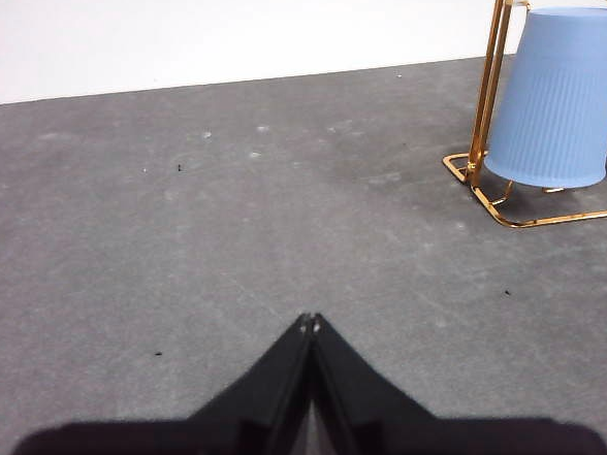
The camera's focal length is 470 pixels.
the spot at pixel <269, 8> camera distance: 26.6 inches
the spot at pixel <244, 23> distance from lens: 26.8 inches
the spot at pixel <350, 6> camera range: 27.3 inches
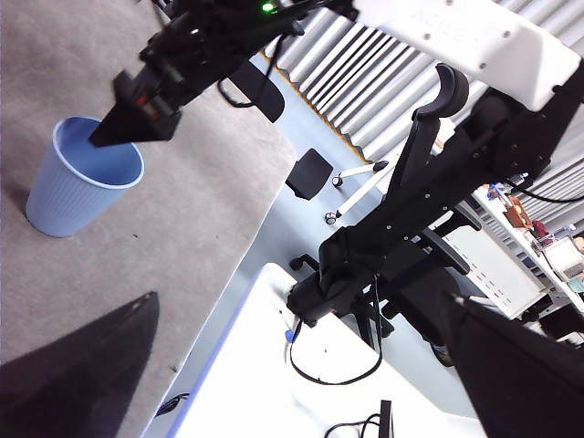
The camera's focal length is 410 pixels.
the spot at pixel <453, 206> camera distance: 19.5 inches
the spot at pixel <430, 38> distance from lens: 14.1 inches
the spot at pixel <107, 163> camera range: 16.7 inches
